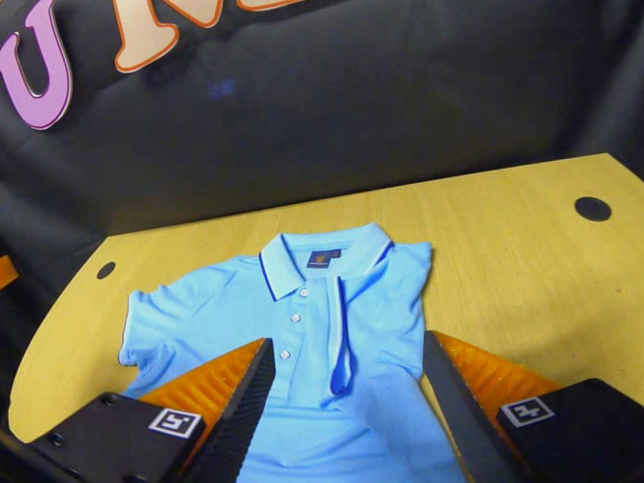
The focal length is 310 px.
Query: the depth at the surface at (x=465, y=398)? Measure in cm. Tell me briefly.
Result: Roughly 8.4cm.
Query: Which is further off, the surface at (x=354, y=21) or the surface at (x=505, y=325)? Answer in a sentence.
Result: It's the surface at (x=354, y=21).
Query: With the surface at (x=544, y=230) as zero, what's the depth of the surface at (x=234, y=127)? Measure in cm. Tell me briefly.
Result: 9.5cm more distance.
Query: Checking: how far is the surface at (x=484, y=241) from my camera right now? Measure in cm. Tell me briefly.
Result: Looks like 31.2cm.
